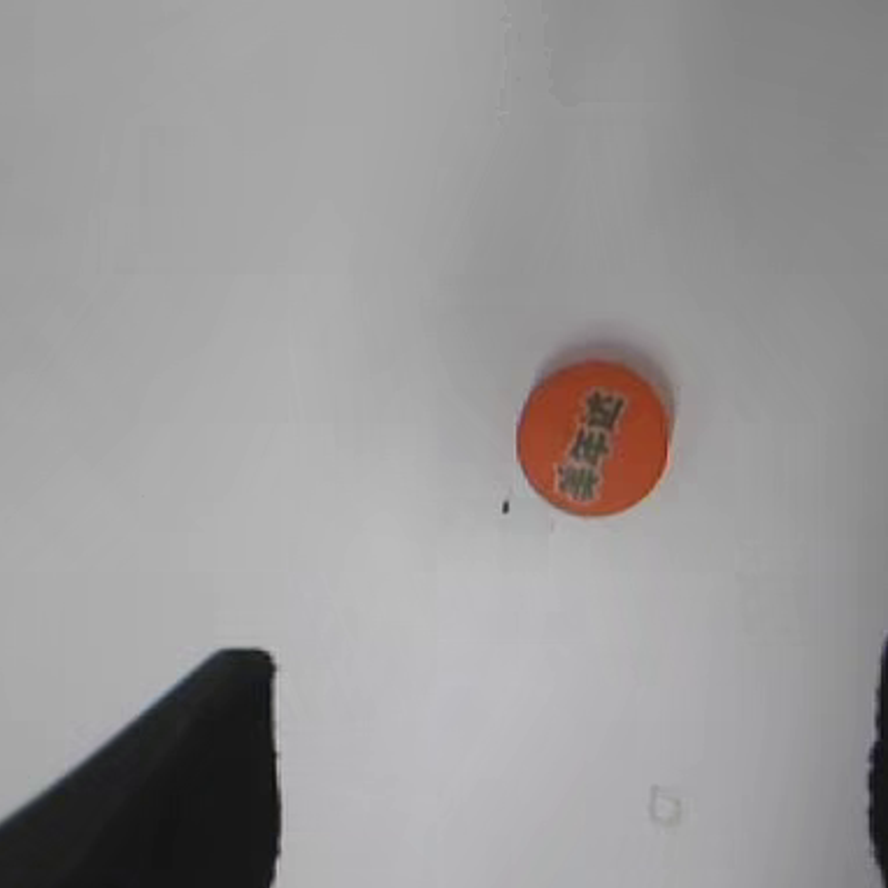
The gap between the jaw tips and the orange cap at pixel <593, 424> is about 3.6 in.
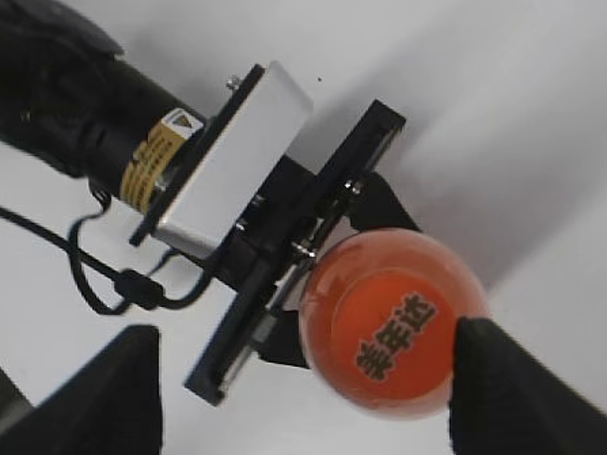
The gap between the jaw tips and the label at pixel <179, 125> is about 8.0 in.
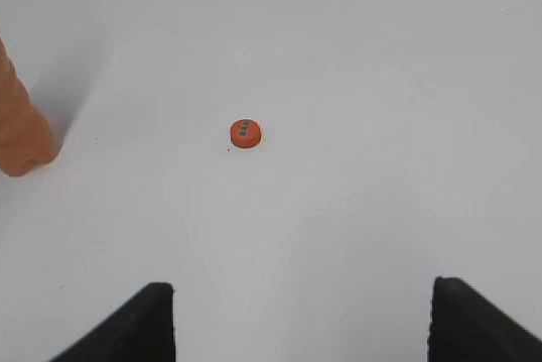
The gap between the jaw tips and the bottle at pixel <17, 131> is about 15.7 in.
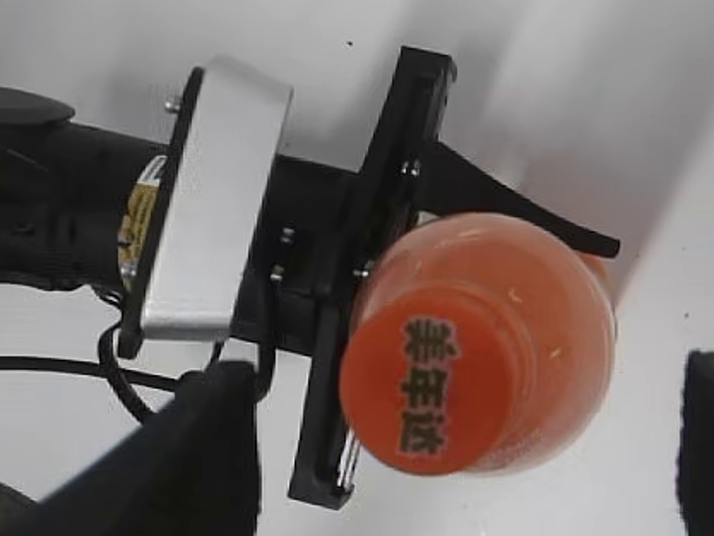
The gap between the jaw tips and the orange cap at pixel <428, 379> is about 0.5 in.
